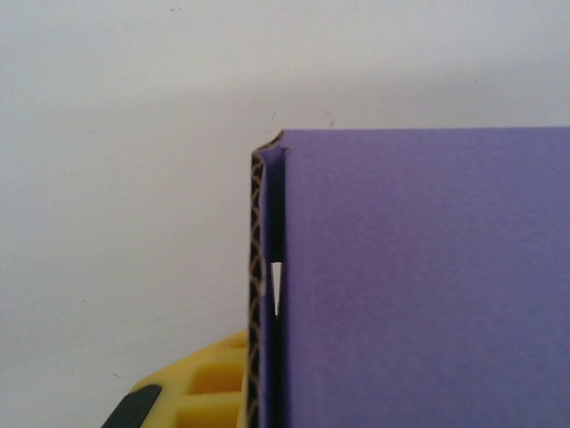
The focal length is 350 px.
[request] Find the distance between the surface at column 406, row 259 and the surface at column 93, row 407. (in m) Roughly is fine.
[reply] approximately 0.18 meters
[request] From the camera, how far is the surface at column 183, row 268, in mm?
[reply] approximately 193 millimeters
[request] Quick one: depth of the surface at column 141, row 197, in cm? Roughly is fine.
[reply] approximately 20 centimeters
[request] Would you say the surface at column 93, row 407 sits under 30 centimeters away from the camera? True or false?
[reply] true
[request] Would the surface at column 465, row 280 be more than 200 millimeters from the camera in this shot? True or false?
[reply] false
